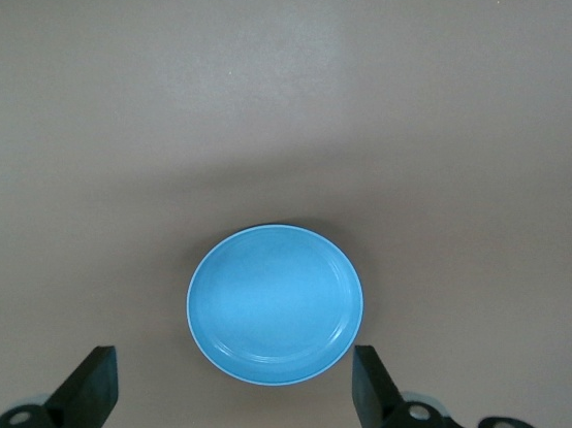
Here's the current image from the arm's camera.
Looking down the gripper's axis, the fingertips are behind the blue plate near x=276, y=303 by 30.1 cm.
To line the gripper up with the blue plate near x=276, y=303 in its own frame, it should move 2.7 cm to the right and 8.3 cm down.
